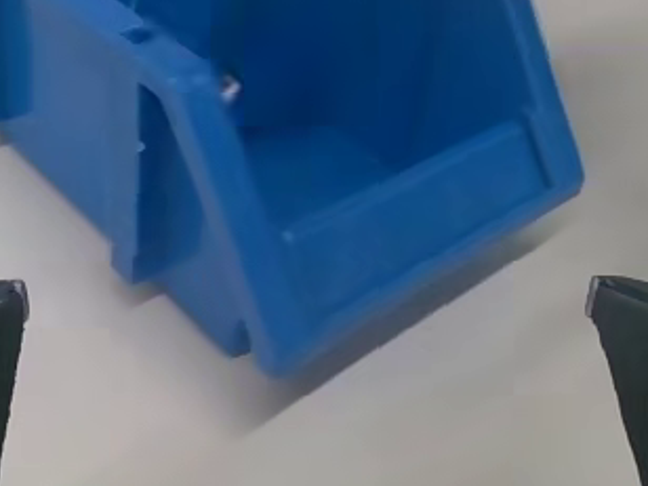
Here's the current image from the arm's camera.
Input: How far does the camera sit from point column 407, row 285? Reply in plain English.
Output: 8.1 inches, roughly.
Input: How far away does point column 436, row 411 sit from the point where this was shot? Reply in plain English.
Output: Estimated at 8.9 inches.
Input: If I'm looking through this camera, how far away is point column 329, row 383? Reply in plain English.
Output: Approximately 8.9 inches.
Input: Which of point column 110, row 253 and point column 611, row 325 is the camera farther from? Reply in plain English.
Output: I think point column 110, row 253.
